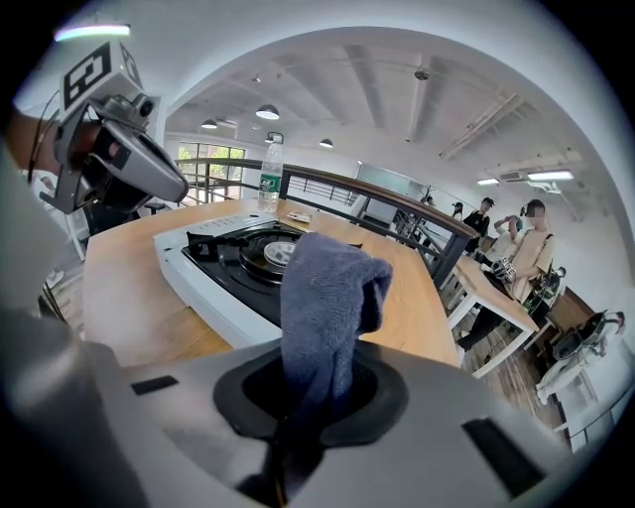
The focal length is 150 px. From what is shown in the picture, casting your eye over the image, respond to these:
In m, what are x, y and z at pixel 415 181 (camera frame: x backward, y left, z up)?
(-4.326, -3.437, 2.755)

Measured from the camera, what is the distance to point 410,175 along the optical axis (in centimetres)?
426.5

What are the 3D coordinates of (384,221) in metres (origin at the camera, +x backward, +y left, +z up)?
(-5.432, -2.628, 1.480)

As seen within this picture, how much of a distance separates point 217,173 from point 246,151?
1.450 meters

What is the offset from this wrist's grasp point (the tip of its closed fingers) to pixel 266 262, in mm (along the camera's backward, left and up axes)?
(-91, 62, 49)

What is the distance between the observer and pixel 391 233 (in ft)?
2.829

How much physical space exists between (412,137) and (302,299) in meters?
5.906

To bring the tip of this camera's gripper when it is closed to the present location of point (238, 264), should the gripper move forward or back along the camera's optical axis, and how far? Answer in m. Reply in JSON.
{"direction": "forward", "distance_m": 0.069}

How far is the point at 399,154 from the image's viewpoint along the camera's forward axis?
4061 millimetres

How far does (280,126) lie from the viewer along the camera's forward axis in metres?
4.956

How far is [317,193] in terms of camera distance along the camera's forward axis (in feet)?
19.205

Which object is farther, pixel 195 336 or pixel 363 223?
pixel 363 223

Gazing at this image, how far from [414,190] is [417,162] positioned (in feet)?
3.338

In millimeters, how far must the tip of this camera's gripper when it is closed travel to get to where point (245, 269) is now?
111

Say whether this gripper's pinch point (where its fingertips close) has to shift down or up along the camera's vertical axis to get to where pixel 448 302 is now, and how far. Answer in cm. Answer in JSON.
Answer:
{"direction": "down", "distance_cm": 54.9}

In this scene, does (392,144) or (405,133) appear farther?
(392,144)

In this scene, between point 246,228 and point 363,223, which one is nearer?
point 246,228

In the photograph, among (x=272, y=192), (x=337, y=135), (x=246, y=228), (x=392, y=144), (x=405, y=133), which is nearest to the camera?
(x=246, y=228)

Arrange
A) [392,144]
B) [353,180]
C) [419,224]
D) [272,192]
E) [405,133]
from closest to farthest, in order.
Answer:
1. [272,192]
2. [353,180]
3. [419,224]
4. [405,133]
5. [392,144]

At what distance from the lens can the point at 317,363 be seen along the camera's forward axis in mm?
66

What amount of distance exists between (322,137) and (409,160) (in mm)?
3227

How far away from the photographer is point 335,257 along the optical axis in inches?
3.44

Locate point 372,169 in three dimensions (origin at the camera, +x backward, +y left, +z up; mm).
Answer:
(-4848, -2057, 3352)

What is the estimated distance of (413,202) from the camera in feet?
2.363

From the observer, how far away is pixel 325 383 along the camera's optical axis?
0.065m

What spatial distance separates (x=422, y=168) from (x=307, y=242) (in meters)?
6.079

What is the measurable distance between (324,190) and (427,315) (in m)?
6.301
